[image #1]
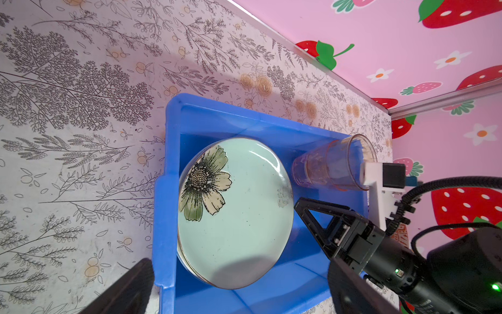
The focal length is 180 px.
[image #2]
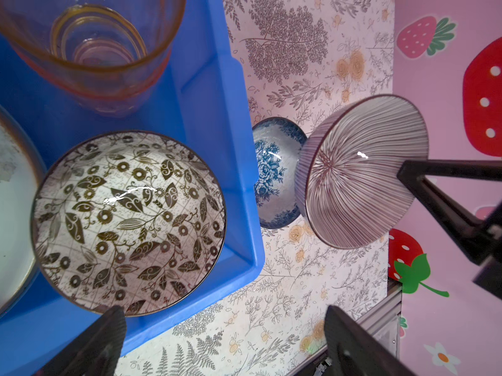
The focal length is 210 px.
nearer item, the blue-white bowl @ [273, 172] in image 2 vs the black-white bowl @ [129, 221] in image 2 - the black-white bowl
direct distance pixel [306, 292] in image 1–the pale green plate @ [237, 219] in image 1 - 6 in
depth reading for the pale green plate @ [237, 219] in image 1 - 11 in
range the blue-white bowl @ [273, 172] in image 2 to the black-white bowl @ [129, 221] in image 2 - 7 in
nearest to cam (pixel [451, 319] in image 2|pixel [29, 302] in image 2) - pixel [29, 302] in image 2
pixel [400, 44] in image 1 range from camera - 18 in
